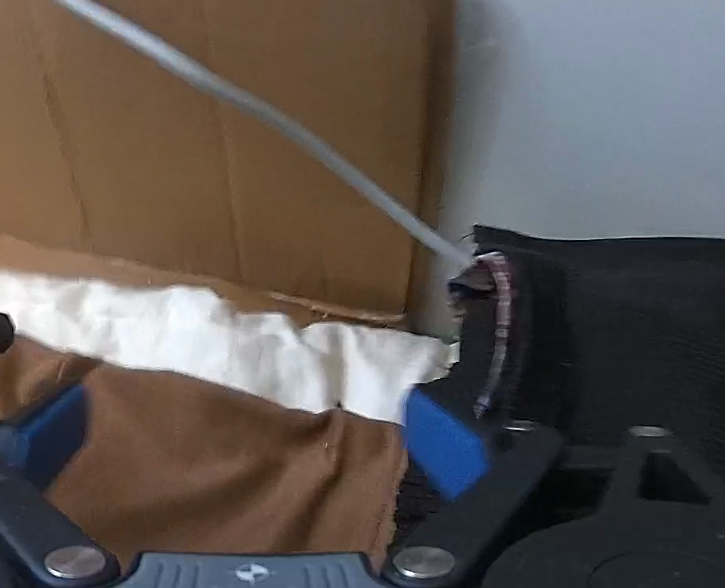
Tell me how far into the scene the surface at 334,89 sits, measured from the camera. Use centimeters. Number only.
27.0
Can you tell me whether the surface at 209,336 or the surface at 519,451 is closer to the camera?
surface at 519,451
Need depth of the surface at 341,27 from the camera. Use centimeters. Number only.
25.0
